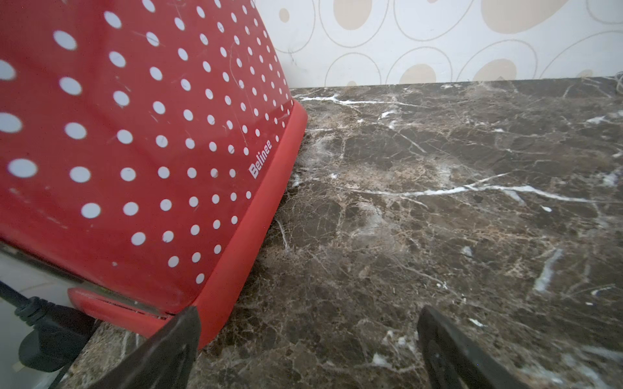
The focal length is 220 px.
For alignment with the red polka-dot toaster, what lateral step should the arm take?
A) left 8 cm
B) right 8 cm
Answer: A
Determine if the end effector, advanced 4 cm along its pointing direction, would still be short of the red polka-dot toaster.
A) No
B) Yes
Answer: B
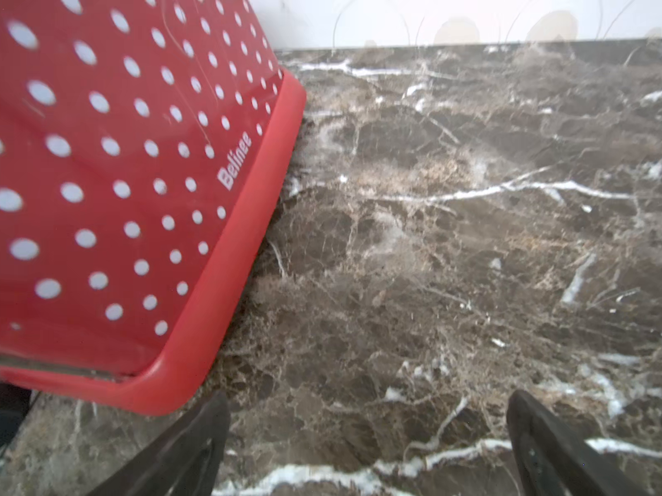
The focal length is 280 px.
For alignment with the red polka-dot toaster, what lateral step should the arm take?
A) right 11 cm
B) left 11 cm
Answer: B
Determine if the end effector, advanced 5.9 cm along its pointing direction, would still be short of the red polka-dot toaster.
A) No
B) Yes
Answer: B
